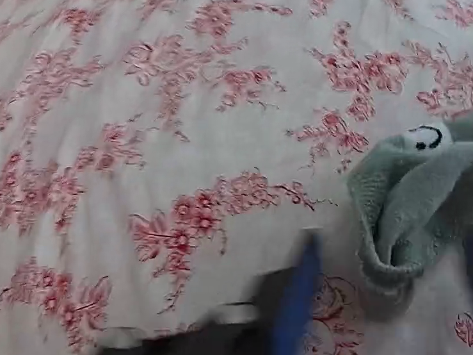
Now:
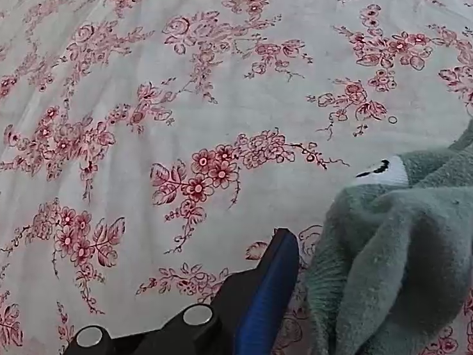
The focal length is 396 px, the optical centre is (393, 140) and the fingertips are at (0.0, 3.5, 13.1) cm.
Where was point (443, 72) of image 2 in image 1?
[422, 95]
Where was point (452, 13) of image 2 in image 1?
[424, 27]
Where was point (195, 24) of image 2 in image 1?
[157, 50]
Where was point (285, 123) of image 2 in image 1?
[264, 163]
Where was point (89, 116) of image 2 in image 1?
[54, 161]
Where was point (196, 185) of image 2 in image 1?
[180, 236]
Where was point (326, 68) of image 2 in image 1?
[300, 97]
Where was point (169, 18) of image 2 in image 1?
[129, 44]
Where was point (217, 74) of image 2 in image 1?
[186, 108]
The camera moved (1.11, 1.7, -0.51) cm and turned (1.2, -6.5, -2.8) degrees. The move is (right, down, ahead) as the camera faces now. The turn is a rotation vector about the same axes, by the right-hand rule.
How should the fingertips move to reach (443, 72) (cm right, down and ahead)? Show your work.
Same point in image 1: (422, 95)
Lens distortion: small
Corrected for the turn = (422, 95) rotated by (-1.2, 6.5, 2.8) degrees = (470, 105)
Shift in y = 105 - 72 = 33 px
Pixels from centre = 105 - 140 = -35 px
Depth = (focal length * move down - pixels from centre * move ahead) / shift = (396 * 1.7 - (-35) * (-0.51)) / 33 = (673.2 - 17.85) / 33 = 655.35 / 33 = 19.9 cm
Right of the camera = (x - centre x) * depth / focal length = (443 - 393) * 19.9 / 396 = 2.5 cm
Down from the camera = (y - centre y) * depth / focal length = (72 - 140) * 19.9 / 396 = -3.4 cm
Offset = (right, down, depth) - fingertips = (2.5, -3.4, 19.9) - (0.0, 3.5, 13.1) = (2.5, -6.9, 6.8) cm
Would the fingertips close on that exact spot? no
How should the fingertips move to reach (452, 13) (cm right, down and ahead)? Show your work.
Same point in image 1: (424, 27)
Lens distortion: too large to triangulate
Estimated depth ≈ 22.4 cm
Right of the camera ≈ 3.5 cm
Down from the camera ≈ -7.5 cm
Offset = (right, down, depth) - fingertips = (3.5, -7.5, 22.4) - (0.0, 3.5, 13.1) = (3.5, -11.0, 9.3) cm
Would the fingertips close on that exact spot? no
